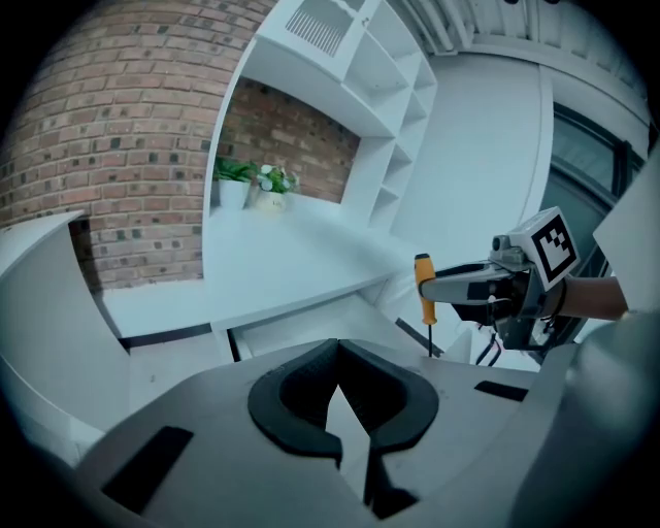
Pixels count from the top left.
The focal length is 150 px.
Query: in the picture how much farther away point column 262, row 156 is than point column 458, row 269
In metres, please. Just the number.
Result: 0.385
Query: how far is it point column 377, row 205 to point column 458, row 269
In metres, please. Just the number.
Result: 0.915
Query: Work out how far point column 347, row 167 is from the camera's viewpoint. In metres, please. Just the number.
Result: 0.907
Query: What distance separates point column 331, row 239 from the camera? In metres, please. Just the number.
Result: 0.466
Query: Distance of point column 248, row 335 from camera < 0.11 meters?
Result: No.
